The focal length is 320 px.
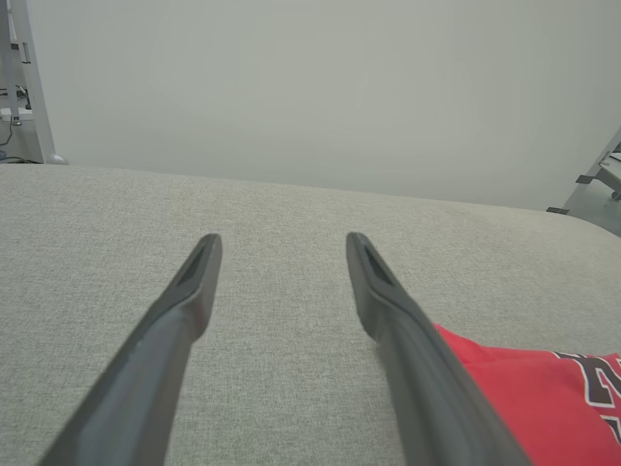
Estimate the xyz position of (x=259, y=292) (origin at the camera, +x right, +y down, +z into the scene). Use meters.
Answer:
(-0.042, 0.049, 0.260)

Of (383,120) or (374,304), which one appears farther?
(383,120)

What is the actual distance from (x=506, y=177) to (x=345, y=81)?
1.450 feet

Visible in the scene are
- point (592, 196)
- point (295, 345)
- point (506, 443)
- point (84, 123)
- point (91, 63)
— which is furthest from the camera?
point (592, 196)

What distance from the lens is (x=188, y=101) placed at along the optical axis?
0.567 meters

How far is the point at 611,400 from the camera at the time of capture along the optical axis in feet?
0.784

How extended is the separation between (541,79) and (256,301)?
70.7 centimetres

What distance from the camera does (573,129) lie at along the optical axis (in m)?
0.706

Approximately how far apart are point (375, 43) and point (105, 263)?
0.550 m

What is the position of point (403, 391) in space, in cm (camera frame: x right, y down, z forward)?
(1.9, 3.3, 6.8)

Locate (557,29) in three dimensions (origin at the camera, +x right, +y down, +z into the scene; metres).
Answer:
(0.438, -0.361, 0.577)

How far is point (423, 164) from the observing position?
0.713 metres

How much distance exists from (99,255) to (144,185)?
141 mm

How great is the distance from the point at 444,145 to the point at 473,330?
50.8cm

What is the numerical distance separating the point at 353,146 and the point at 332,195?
25.5 centimetres

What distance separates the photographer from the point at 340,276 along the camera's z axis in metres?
0.297

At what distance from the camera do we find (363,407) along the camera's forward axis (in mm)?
207

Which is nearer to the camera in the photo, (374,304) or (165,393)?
(165,393)

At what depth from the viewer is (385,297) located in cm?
8.1

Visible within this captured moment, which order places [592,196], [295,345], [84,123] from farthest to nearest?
[592,196] → [84,123] → [295,345]

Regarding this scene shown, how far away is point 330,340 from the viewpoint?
24.0 cm

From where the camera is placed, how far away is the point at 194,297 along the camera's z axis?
0.246 ft
